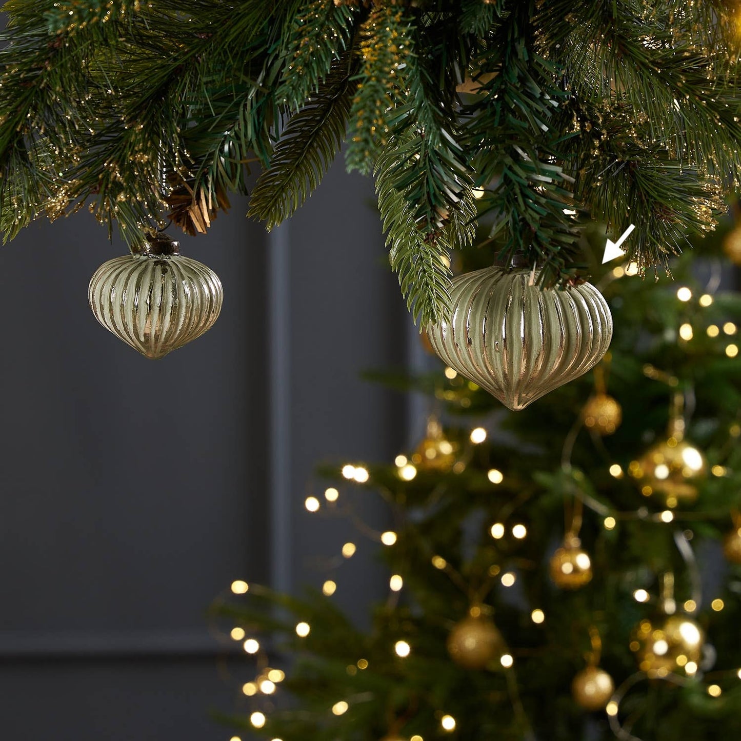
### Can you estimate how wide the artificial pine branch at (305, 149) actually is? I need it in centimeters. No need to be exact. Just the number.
3

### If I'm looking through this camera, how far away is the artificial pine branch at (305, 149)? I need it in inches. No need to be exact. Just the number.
25

